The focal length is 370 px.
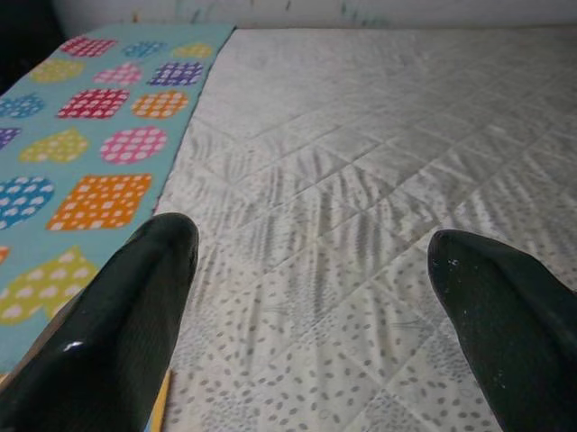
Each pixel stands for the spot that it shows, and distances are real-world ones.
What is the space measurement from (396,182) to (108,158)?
20.67 inches

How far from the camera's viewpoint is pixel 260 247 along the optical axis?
513 millimetres

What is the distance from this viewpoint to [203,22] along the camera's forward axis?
123.7cm

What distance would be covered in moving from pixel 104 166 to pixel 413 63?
0.819 metres

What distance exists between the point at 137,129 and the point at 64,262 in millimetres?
353

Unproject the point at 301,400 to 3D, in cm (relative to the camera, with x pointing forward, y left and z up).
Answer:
(36.5, -0.8, -18.3)

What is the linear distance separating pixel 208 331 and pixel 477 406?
289 mm

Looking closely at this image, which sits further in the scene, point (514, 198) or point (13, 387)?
point (514, 198)

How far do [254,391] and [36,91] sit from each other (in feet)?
2.964

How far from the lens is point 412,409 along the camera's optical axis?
358 millimetres

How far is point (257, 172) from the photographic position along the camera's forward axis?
640 millimetres

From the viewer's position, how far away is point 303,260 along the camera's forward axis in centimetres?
49.6

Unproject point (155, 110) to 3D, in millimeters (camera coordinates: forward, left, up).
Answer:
(813, 307, 241)

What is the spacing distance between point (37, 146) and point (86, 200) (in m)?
0.228

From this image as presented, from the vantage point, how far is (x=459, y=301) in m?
0.086

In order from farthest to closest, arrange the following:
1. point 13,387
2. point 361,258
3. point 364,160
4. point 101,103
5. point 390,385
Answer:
point 101,103 → point 364,160 → point 361,258 → point 390,385 → point 13,387

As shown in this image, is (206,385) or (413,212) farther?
(413,212)

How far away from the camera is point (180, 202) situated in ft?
1.928

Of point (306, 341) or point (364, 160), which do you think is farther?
point (364, 160)

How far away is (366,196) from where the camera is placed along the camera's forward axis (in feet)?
1.935

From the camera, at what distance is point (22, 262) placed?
19.79 inches

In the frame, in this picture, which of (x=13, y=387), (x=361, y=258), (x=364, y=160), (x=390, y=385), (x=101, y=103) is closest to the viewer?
(x=13, y=387)

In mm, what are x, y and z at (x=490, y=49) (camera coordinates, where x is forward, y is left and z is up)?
(1074, -584, 500)
